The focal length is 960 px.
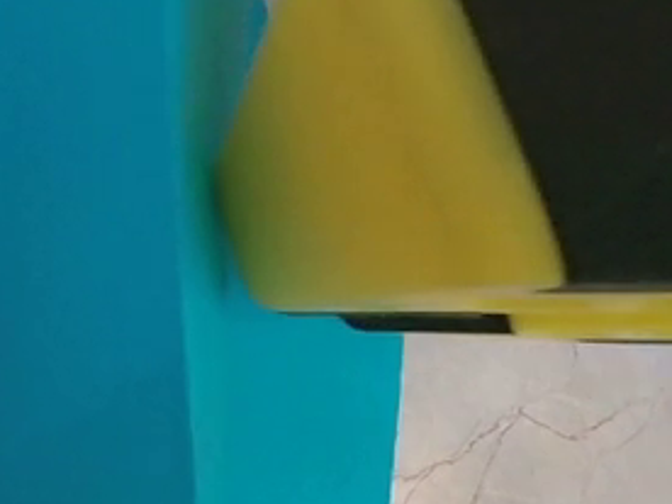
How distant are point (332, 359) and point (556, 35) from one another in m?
0.09

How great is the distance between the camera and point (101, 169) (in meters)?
0.13

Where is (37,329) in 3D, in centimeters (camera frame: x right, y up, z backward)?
(-3.9, -1.0, -12.0)

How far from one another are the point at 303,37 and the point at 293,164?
11 millimetres

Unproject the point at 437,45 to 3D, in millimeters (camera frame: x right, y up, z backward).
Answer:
(6, 13, -65)

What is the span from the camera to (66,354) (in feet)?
0.40

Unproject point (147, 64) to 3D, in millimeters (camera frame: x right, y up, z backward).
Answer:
(-27, 26, -137)

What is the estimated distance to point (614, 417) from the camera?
0.20m

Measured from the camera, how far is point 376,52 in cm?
6.9

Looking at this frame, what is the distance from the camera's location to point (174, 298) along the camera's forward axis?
0.419 feet

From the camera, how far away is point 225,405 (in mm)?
133

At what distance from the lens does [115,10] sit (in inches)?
5.43

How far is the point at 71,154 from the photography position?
12.9cm

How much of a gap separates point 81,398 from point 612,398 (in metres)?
0.12

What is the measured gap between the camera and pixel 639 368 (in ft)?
0.70

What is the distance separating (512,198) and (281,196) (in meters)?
0.03

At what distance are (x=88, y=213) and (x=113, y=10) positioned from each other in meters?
0.03

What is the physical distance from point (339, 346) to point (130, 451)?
0.04 m
